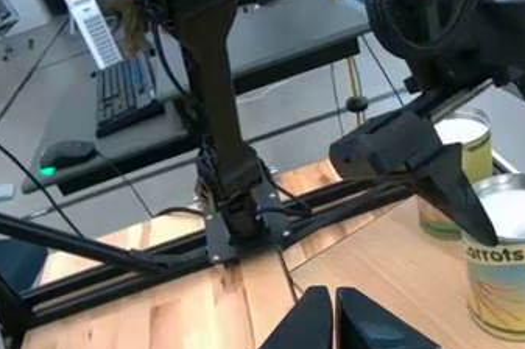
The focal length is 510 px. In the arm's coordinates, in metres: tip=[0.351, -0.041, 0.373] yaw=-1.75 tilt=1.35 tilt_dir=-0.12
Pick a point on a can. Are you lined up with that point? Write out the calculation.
Can: at (516, 270)
Where the gripper would land, going straight down: below the image
Gap right in the image ~ 0.096 m
Gap up in the image ~ 0.166 m
Image right, in the arm's axes = (cos(yaw), sin(yaw)) = (cos(-1.75), sin(-1.75)) = (-0.178, -0.984)
Image up, in the arm's axes = (-sin(yaw), cos(yaw)) = (0.984, -0.178)
Move = gap right * image right + gap up * image up = 0.096 * (-0.178, -0.984) + 0.166 * (0.984, -0.178) = (0.146, -0.124) m
New position = tip + move = (0.351, -0.041) + (0.146, -0.124) = (0.497, -0.165) m
Length of the move = sqrt(0.146**2 + (-0.124)**2) = 0.192 m
Lined up (within 0.02 m)? 0.192 >= 0.02, so no
